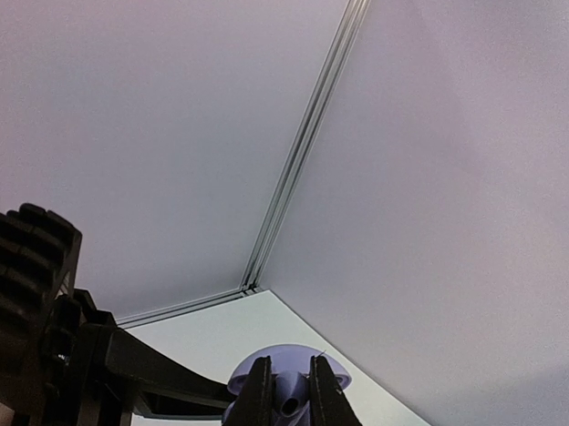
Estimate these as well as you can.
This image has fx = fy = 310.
Depth to pixel x=222, y=65, please. In cm, please. Return JSON. Answer: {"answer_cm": 47.1}
Depth to pixel x=120, y=24, please. In cm, please. Return JSON. Answer: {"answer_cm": 32.2}
Depth to pixel x=324, y=292, please. In cm, please. Return JSON. Answer: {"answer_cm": 69.1}
Depth to pixel x=503, y=274, please. In cm, please. Return JSON. Answer: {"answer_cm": 43.8}
Depth to pixel x=116, y=378, please. In cm, please. Return JSON. Answer: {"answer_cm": 9.7}
Depth to pixel x=116, y=47, please. In cm, please. Return JSON. Answer: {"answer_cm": 33.7}
Please tell me the depth of pixel x=400, y=335 as seen from the camera. In cm, please. Return JSON. Answer: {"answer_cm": 56.9}
